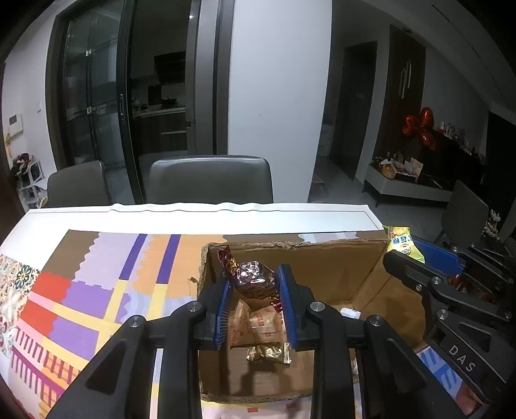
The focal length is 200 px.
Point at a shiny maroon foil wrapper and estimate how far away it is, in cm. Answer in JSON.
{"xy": [253, 279], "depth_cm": 10.8}
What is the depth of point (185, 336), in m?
0.06
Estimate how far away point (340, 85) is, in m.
2.51
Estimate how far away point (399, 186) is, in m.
1.80
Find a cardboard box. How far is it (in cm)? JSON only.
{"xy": [342, 272], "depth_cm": 23.8}
